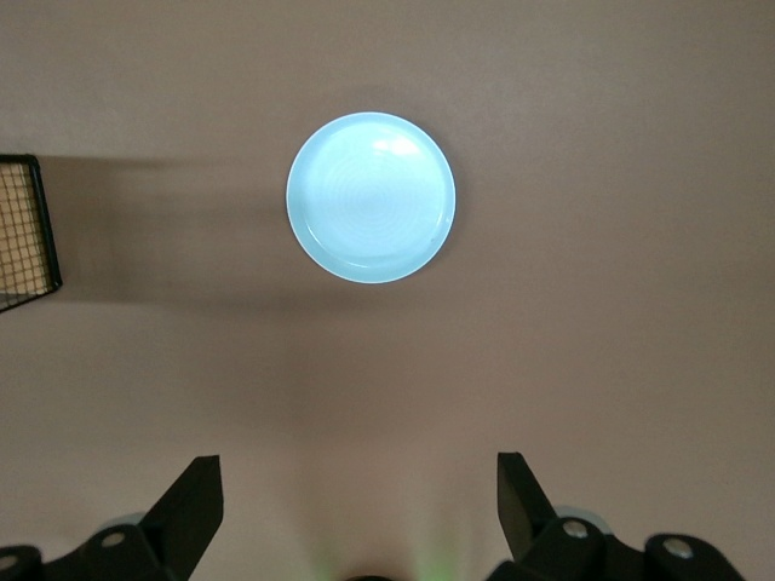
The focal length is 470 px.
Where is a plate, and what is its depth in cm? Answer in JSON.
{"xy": [369, 194], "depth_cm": 52.7}
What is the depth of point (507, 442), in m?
0.61
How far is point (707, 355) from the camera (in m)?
0.57
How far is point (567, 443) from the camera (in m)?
0.61
